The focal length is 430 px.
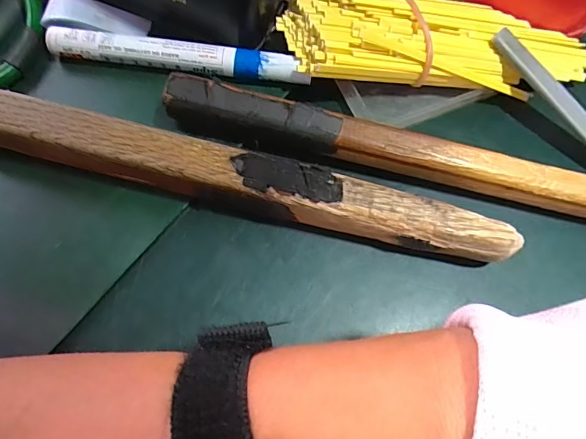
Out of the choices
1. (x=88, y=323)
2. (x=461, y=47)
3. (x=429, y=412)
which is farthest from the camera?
(x=461, y=47)

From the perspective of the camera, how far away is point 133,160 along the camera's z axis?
0.632ft

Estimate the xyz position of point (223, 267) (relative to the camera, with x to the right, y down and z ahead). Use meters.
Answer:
(-0.034, 0.023, 0.209)

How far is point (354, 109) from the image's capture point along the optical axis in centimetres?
24.2

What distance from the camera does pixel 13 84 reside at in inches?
9.27

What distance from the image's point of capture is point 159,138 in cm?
19.6

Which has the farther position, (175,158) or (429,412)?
(175,158)

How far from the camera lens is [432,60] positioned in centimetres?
22.7

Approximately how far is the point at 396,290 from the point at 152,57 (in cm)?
17.9

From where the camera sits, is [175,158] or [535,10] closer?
[175,158]

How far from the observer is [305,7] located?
228 millimetres

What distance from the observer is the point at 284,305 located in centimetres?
20.4

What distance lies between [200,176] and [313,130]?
6.0 cm

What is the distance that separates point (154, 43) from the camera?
0.23 m

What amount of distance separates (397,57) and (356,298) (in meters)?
0.13

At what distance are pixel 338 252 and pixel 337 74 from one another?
0.09m

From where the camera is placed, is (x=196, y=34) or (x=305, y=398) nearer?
(x=305, y=398)

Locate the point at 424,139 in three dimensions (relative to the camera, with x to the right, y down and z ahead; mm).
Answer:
(65, -40, 216)

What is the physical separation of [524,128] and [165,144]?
0.654 feet

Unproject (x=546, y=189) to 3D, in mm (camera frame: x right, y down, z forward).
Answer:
(124, -15, 215)

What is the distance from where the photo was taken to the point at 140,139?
19.5 cm

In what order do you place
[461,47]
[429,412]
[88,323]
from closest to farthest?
[429,412] → [88,323] → [461,47]

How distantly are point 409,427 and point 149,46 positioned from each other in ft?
0.71
